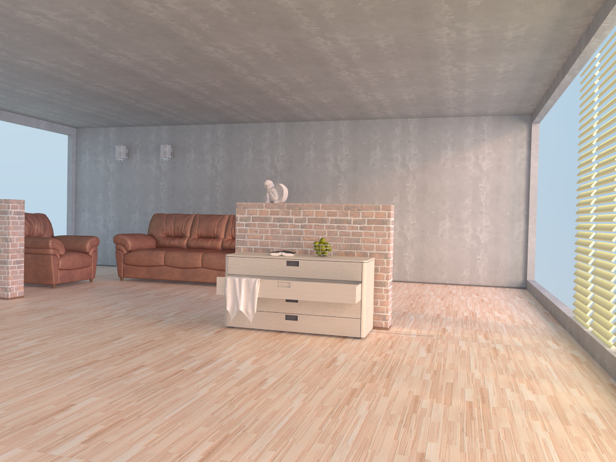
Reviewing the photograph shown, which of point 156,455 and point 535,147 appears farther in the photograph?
point 535,147

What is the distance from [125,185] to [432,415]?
26.3ft

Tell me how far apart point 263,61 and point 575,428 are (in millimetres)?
4191

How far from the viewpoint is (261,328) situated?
170 inches

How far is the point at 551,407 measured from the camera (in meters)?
2.68

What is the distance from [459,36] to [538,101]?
278 centimetres

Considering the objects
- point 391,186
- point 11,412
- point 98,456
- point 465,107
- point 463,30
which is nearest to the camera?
point 98,456

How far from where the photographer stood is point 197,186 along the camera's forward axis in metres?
9.02

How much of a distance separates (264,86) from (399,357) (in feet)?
12.6

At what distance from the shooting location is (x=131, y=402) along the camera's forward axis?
2.61 m

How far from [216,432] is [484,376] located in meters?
1.71

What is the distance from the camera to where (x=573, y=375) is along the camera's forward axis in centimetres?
326

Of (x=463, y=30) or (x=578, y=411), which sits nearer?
(x=578, y=411)

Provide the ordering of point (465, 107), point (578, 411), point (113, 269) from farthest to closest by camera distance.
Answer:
point (113, 269)
point (465, 107)
point (578, 411)

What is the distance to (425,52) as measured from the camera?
16.0ft

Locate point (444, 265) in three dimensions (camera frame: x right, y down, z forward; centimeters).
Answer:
(203, 51, 791)

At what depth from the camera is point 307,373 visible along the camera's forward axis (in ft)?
10.4

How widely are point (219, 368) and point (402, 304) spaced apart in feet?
10.3

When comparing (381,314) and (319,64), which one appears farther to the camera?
(319,64)

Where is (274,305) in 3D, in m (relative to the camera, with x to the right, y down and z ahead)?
(-0.27, 0.60, 4.29)

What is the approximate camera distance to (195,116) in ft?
27.0

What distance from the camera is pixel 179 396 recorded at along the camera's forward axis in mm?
2724

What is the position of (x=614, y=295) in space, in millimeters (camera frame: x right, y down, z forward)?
(1954, 412, 3402)
